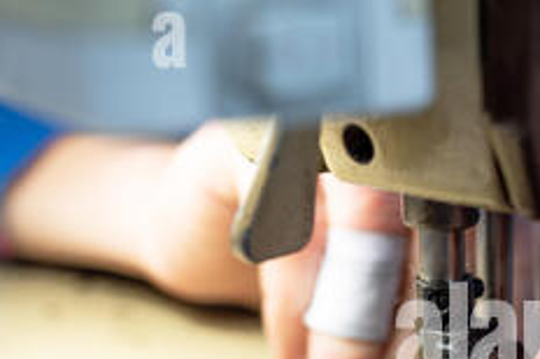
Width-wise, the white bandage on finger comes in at 1.9 cm.
